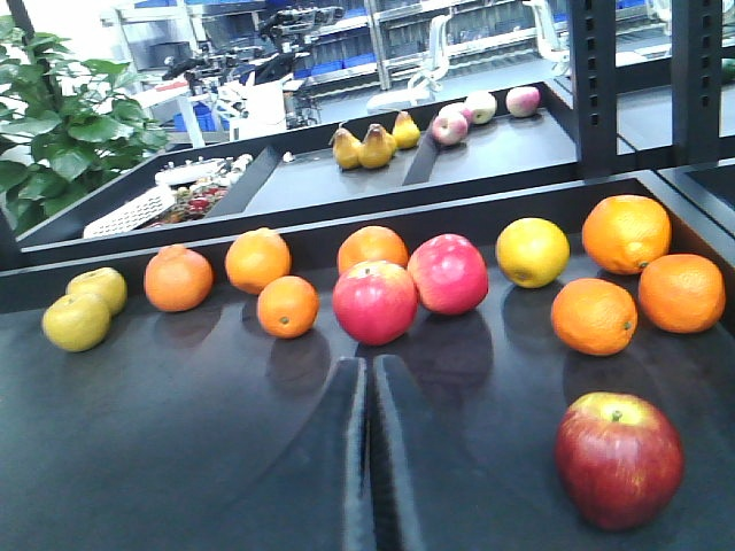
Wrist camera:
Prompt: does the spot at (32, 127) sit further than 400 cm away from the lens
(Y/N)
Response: N

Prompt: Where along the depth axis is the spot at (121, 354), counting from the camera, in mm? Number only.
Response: 773

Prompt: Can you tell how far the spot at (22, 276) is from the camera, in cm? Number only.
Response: 96.8

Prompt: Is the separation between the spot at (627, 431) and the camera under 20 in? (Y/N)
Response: Y

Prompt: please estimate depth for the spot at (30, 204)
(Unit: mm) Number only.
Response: 2369

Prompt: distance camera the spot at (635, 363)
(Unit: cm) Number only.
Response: 53.1

